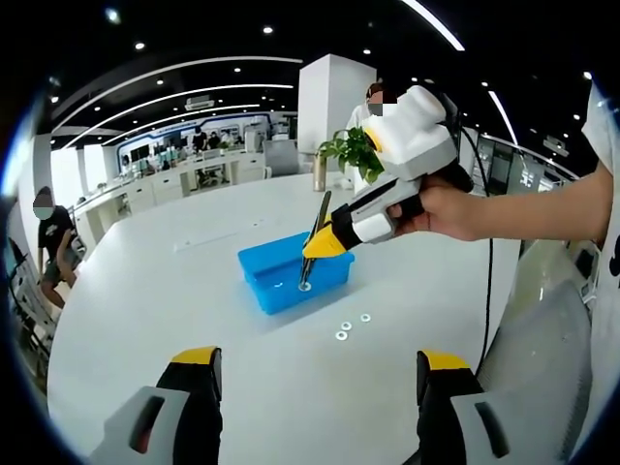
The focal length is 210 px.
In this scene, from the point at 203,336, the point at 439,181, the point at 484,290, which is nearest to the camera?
the point at 439,181

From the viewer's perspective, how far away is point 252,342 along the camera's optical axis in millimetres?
249

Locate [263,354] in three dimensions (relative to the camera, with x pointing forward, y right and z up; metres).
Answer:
(0.235, -0.073, -0.134)

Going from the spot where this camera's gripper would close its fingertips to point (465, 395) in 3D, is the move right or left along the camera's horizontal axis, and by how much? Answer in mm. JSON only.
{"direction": "right", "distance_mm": 52}

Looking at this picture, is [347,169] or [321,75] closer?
[347,169]

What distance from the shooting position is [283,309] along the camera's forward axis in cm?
30.0

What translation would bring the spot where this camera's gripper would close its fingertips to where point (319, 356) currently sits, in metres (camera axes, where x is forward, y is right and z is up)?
(0.122, -0.005, -0.075)

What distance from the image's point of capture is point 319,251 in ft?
0.686

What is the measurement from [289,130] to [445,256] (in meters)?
5.498

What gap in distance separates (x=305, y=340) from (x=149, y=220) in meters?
0.808

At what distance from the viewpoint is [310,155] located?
271.9cm

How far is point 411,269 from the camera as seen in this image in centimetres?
39.4

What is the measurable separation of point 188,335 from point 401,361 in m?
0.304

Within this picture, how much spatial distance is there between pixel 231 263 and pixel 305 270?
234mm

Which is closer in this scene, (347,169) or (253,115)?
(347,169)

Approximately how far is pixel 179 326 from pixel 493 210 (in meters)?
0.440

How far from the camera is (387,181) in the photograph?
0.667 feet

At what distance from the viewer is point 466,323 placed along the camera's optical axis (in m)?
0.266

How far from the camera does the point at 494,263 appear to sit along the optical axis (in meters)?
0.412

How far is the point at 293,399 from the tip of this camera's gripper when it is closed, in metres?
0.133

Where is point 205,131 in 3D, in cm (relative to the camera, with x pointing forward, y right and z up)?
(380.7, -280.9, 293.3)

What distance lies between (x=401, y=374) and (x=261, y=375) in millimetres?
174

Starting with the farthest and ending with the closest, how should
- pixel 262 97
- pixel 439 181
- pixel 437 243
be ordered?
pixel 262 97 → pixel 437 243 → pixel 439 181

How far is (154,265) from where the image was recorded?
14.83 inches

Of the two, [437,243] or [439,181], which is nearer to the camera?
[439,181]

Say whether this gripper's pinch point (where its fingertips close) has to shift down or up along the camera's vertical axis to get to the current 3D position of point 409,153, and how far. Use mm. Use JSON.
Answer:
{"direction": "up", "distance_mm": 138}

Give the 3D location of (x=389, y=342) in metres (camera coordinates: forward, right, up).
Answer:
(0.253, 0.096, -0.126)
